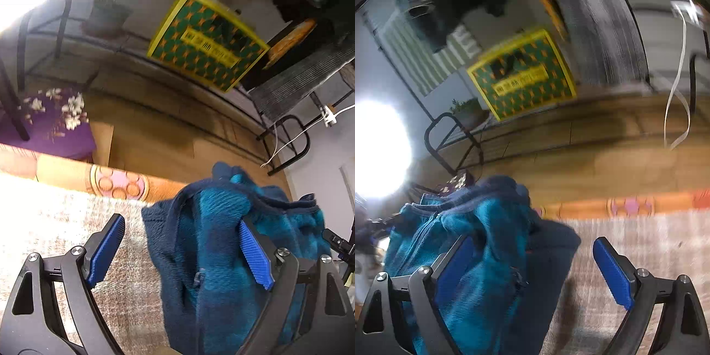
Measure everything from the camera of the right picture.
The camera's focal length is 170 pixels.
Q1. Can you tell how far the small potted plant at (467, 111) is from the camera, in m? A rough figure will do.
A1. 0.76 m, roughly.

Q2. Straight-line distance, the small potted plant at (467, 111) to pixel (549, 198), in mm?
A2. approx 576 mm

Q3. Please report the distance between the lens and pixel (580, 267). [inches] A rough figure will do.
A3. Approximately 5 in.

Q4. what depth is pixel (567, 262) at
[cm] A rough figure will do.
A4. Approximately 12 cm.

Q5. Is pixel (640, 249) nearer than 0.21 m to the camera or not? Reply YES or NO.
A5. YES

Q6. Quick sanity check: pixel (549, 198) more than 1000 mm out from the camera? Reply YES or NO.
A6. NO

